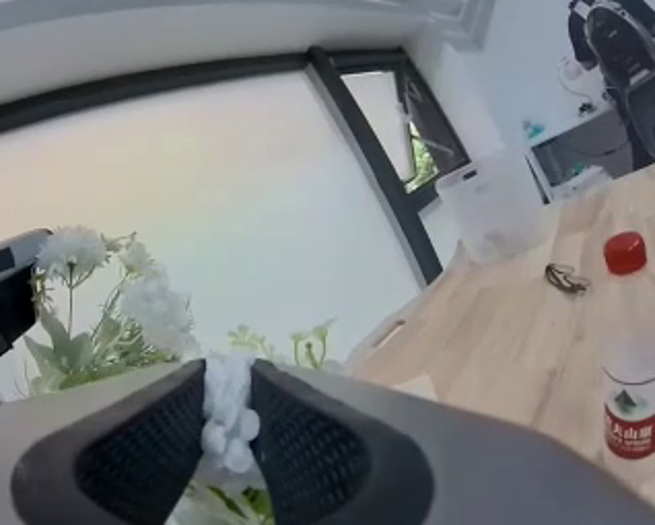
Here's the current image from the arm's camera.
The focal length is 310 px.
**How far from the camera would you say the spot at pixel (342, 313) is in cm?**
127

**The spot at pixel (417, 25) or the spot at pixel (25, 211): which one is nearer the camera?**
spot at pixel (25, 211)

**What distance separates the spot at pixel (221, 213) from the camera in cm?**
99

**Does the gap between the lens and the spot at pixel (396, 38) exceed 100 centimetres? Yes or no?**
Yes.

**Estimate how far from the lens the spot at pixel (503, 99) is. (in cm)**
235

